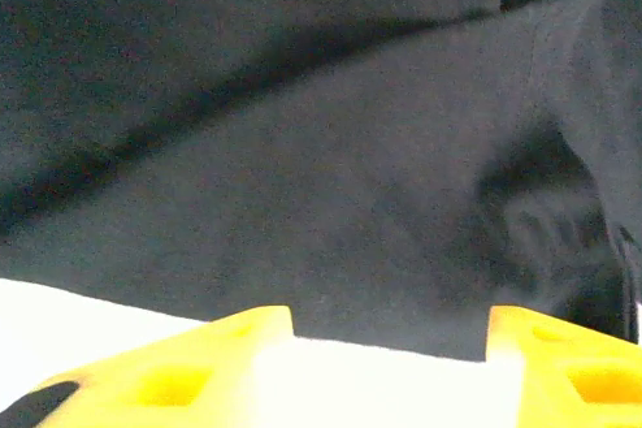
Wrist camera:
I need the distance between the fingertips and the black t-shirt @ (350, 90). [m] Digits only. -> 0.080
